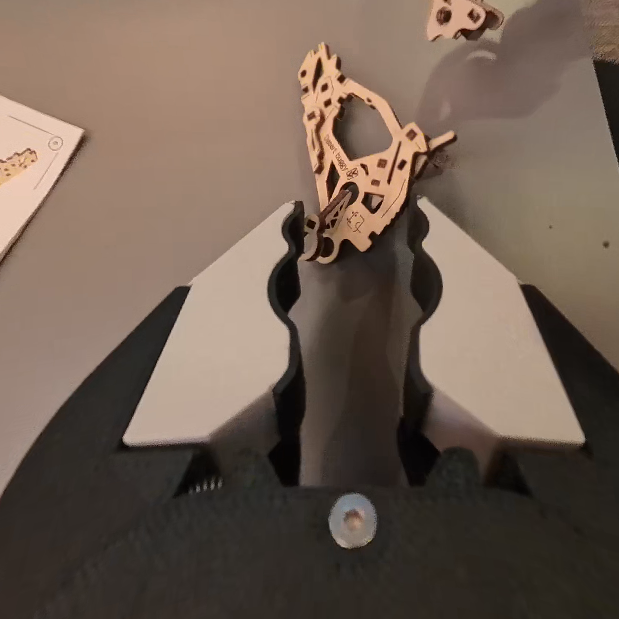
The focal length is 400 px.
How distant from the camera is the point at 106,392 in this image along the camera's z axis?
77 mm

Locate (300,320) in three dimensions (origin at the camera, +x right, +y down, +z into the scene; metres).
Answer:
(-0.002, 0.002, 0.159)

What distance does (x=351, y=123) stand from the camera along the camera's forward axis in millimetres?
164

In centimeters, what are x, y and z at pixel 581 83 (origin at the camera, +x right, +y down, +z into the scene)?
(12.5, -10.4, 15.4)

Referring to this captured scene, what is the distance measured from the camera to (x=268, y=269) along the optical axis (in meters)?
0.099

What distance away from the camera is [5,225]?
173 mm

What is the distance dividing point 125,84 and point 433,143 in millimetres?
141

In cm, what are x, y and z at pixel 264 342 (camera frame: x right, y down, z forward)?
(-0.8, 0.5, 8.2)

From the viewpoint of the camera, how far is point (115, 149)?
6.83 inches

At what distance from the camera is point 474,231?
15.5cm

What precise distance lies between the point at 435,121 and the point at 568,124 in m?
0.060

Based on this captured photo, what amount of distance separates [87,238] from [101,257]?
0.034 ft

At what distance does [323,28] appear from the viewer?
0.556ft

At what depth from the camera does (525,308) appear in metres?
0.082

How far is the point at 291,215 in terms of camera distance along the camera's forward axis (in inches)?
4.73
